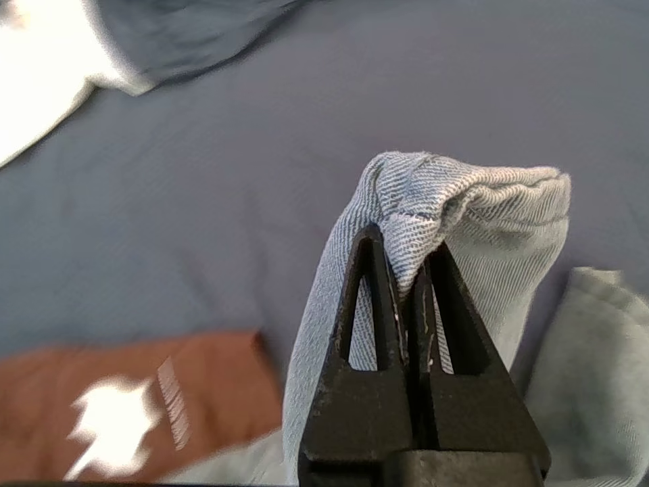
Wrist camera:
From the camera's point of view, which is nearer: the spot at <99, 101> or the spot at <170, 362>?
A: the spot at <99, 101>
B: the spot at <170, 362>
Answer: B
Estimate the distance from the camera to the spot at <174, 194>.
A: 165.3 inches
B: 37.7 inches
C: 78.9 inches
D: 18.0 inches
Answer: D
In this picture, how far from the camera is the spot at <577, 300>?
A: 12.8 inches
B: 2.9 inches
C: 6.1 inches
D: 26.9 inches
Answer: A
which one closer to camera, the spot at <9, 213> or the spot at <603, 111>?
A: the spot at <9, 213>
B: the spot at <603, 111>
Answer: B
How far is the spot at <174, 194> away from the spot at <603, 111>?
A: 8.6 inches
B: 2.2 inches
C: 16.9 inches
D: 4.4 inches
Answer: C
